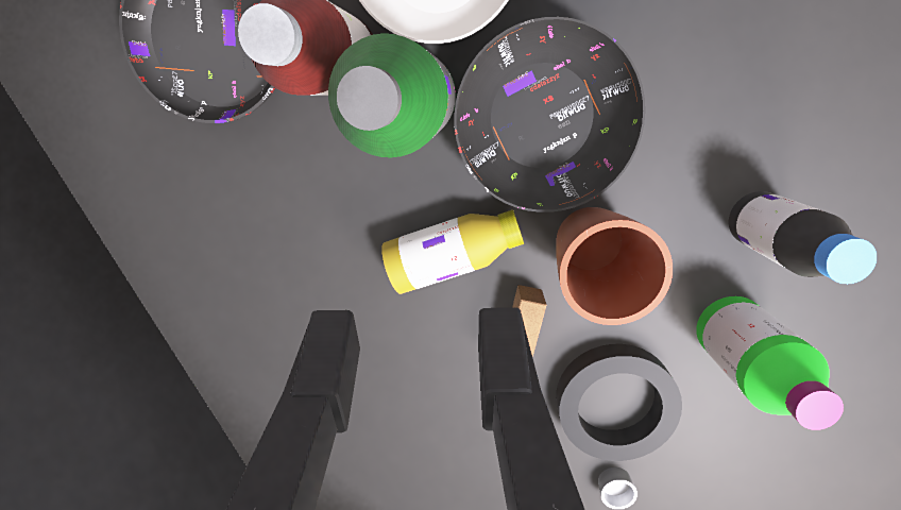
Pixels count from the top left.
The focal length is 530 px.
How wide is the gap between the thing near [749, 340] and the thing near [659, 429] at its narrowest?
4 cm
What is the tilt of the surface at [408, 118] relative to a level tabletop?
60 degrees
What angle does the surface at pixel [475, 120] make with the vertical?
41 degrees
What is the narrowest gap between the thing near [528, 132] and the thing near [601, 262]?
1 cm
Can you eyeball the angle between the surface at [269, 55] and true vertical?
90 degrees
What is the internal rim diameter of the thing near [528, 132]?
13 cm
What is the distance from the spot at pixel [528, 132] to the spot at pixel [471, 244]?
10 cm
